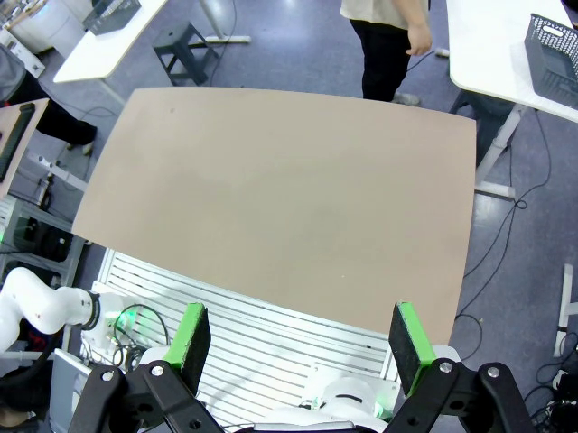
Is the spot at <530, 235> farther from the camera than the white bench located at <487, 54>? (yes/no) Yes
